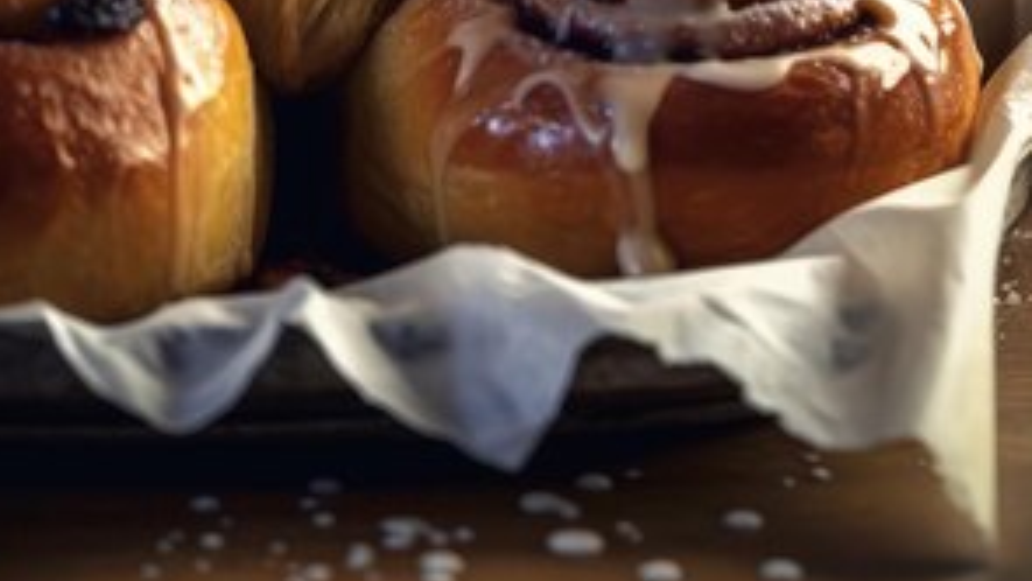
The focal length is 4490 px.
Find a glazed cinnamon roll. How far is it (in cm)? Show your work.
Location: (659, 68)
Edge pixels: (344, 131), (960, 12)
Apparent size = √((960 - 344)² + (131 - 12)²) = 627 px
Actual size ≈ 9.2 cm
Depth = focal length · actual size / apparent size = 4490 · 9.2 / 627 = 65.9 cm
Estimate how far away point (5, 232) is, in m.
0.64
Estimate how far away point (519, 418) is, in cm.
61.9
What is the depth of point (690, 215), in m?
0.65
